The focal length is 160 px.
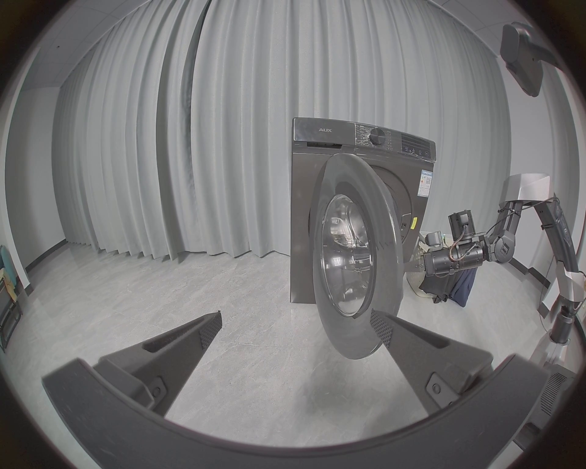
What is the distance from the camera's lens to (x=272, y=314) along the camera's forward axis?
2.385ft

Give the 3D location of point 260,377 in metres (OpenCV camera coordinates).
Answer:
(-0.115, 0.517, 0.445)

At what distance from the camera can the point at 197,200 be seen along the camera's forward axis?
3.381ft

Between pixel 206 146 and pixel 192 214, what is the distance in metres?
0.499

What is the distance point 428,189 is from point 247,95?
115.5cm

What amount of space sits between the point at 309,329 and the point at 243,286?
1.531ft

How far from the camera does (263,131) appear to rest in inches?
36.41

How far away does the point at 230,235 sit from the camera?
1130 millimetres

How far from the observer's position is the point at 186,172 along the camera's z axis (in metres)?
0.938

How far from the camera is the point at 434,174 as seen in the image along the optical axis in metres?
0.960

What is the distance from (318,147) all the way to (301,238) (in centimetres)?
33.9

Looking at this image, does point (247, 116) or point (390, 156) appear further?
point (247, 116)

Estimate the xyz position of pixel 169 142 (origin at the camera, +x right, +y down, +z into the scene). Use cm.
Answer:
(-86.5, -64.8, 84.1)

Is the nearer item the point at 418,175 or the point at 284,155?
the point at 418,175

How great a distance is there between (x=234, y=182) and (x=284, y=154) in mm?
394

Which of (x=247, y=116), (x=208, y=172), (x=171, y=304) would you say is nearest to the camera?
(x=171, y=304)

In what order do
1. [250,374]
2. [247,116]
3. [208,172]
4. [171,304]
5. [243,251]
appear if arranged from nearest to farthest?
[250,374], [171,304], [247,116], [208,172], [243,251]

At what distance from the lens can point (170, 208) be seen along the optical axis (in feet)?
3.238

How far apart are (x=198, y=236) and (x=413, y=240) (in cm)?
139.0

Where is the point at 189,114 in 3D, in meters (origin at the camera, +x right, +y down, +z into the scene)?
(-0.709, -0.822, 0.802)

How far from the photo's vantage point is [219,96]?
0.789 m

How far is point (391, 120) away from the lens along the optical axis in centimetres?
86.0

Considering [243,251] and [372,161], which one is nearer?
[372,161]
